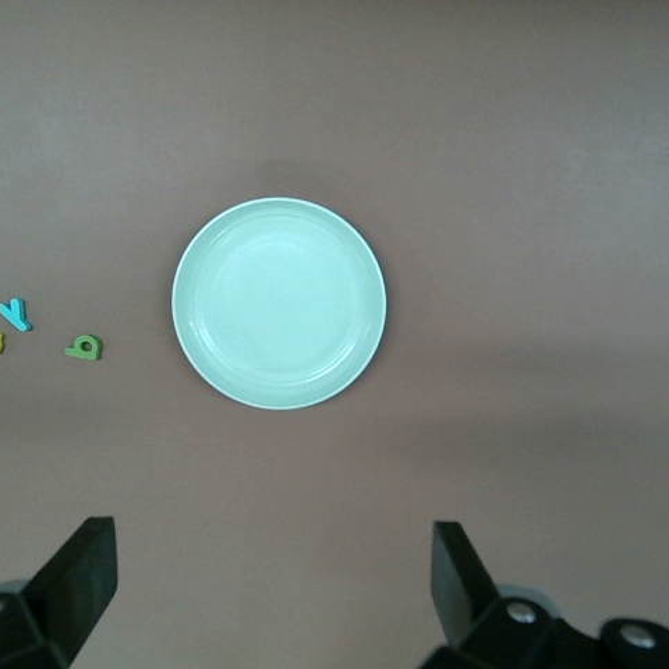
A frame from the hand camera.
| required lateral move for the mint green plate at column 278, row 296 | left |
